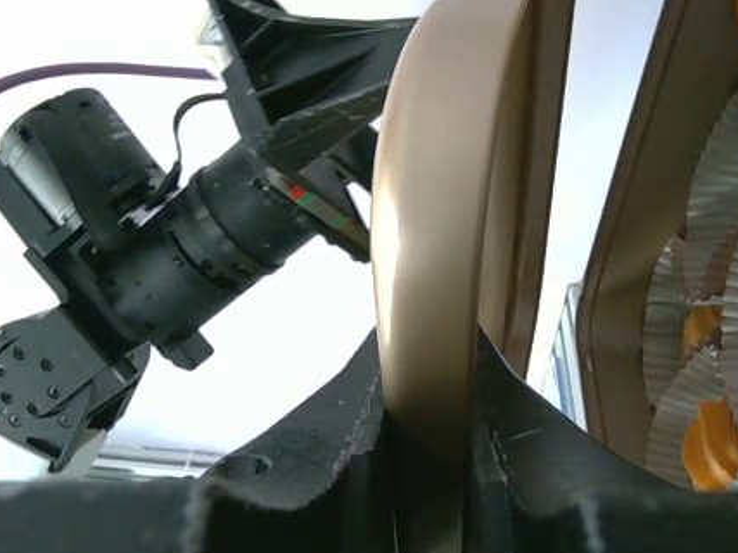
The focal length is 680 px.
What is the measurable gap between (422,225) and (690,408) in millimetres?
203

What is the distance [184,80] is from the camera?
535mm

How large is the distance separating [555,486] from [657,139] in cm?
25.1

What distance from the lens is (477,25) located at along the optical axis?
8.8 centimetres

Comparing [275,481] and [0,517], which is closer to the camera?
[0,517]

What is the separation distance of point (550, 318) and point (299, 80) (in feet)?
1.300

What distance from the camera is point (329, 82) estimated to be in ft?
0.896

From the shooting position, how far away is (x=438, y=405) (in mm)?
94

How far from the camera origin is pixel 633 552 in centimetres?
3.0

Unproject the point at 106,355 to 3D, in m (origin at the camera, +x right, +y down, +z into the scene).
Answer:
(-0.124, 0.038, 0.329)

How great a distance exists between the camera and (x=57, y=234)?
319mm

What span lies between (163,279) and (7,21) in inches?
14.30

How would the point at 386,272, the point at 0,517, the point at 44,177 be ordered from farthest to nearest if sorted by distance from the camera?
1. the point at 44,177
2. the point at 386,272
3. the point at 0,517

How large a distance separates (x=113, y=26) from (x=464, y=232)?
53.5 centimetres

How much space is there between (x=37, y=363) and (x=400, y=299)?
0.294 meters

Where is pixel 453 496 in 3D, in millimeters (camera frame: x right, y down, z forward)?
(13, 33, 100)

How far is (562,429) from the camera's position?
0.277 feet

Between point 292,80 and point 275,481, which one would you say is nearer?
point 275,481

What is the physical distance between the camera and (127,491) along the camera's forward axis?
0.035 meters

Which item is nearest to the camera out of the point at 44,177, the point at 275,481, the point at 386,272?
the point at 275,481

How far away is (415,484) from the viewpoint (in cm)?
10.1

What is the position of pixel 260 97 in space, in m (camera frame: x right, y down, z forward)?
(-0.042, -0.069, 0.272)
